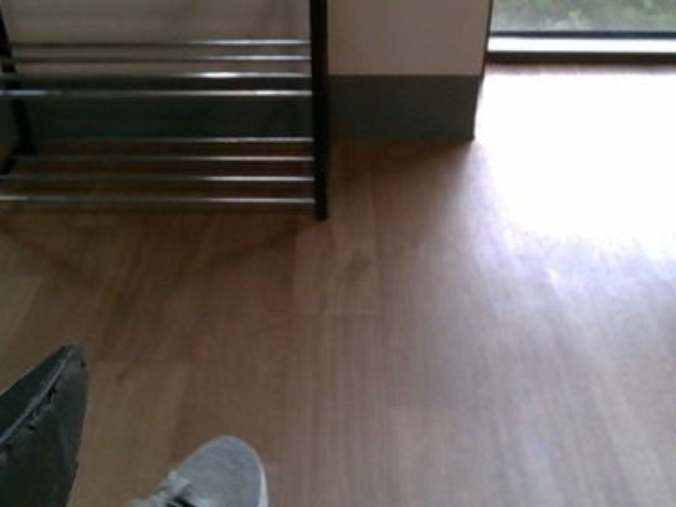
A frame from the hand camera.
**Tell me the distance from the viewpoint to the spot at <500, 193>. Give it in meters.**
approx. 1.070 meters

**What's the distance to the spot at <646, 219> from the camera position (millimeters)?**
approx. 1020 millimeters

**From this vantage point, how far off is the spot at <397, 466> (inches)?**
approx. 26.8 inches

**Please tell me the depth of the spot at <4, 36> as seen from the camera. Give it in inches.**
approx. 44.6 inches

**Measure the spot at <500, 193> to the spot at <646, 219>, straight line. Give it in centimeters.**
approx. 20.6 centimeters

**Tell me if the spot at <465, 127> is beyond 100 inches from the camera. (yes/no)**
no

